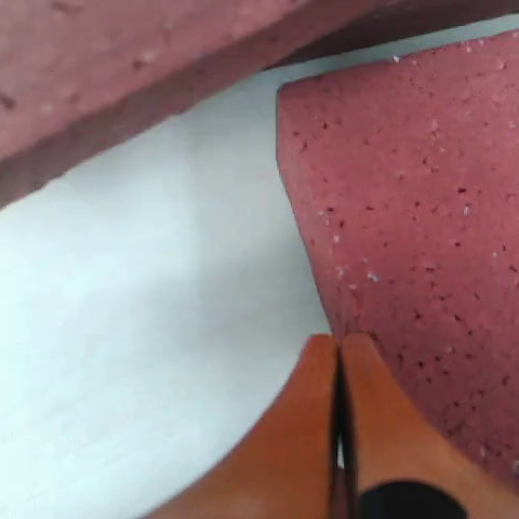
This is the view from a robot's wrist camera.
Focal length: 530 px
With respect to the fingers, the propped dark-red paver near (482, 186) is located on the right.
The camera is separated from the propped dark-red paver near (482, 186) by 12.9 cm.
